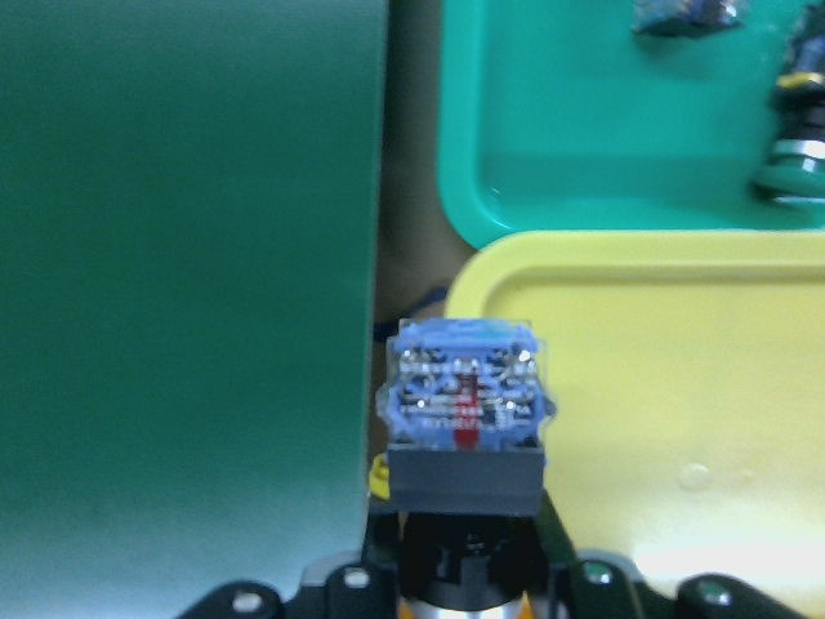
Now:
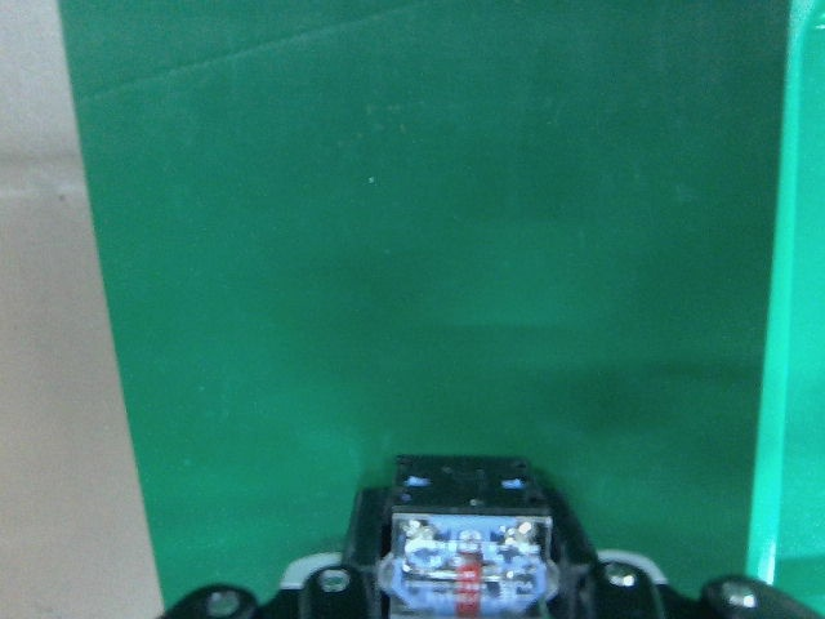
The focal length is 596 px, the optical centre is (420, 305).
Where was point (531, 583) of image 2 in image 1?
moved
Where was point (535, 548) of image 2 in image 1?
moved
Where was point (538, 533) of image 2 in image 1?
moved
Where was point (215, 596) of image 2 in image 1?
on the gripper
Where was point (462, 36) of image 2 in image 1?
out of view
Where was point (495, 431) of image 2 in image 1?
out of view
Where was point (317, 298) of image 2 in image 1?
out of view
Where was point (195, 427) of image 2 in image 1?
out of view
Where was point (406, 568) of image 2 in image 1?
moved
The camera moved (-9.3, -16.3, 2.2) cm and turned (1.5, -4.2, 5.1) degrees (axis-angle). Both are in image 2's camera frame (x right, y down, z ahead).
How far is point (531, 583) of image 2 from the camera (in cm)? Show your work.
In image 1: it moved, so can't triangulate
Estimated depth: about 12.8 cm
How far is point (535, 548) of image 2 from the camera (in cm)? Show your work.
In image 1: it moved, so can't triangulate
Estimated depth: about 12.8 cm
